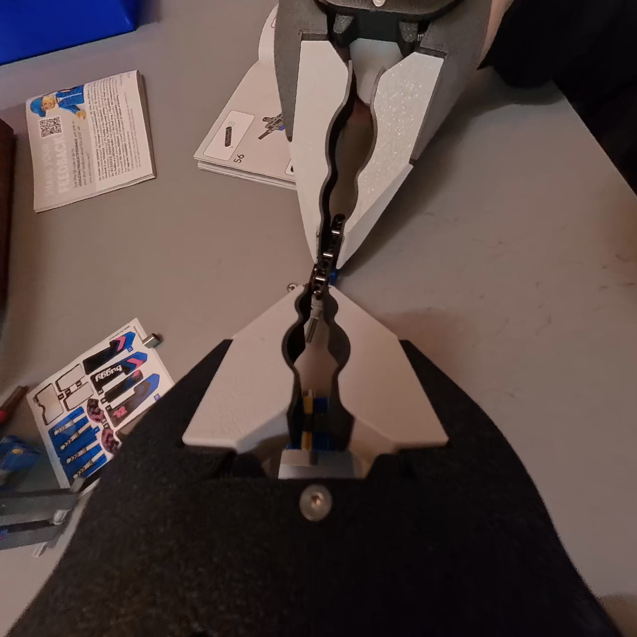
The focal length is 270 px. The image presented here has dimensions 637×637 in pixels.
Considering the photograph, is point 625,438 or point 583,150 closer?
point 625,438

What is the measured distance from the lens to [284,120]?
0.443ft

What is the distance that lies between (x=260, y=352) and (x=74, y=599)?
2.43 inches

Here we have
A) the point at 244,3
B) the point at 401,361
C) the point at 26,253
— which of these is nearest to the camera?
the point at 401,361

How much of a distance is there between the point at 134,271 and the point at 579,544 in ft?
1.01

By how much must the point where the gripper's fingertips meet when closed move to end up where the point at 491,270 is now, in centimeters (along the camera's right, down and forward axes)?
(11.4, -1.7, 2.3)

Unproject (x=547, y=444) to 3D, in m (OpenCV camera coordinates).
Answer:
(0.124, 0.068, 0.145)

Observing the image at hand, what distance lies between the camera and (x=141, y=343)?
0.597ft

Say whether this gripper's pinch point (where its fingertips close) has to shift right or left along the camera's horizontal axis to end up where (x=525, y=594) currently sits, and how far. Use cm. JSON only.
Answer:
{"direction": "right", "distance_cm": 3.1}

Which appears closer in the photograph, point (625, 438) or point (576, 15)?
point (625, 438)

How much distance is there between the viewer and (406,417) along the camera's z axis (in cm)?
7.0

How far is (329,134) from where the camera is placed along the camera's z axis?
0.435 ft

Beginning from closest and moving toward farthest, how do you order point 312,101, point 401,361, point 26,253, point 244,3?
point 401,361, point 312,101, point 26,253, point 244,3

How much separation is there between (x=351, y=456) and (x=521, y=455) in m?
0.09

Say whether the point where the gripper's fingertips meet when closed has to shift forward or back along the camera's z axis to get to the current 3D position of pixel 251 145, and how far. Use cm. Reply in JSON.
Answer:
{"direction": "forward", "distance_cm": 6.5}

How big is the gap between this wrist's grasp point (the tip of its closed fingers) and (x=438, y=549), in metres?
0.12

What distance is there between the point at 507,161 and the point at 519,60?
0.240 feet

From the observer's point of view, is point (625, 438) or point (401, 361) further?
point (625, 438)

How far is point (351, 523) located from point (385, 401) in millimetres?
33

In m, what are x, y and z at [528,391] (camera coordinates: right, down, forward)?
(0.120, 0.042, 0.153)

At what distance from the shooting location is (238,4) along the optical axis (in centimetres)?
28.7

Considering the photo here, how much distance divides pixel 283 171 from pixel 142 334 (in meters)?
0.16

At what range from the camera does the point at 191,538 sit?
0.148 ft

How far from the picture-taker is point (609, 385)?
0.493 feet

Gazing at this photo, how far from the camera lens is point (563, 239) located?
7.01 inches

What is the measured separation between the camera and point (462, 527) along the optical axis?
47 mm

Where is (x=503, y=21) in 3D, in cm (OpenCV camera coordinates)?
(12.1, -19.4, 17.5)
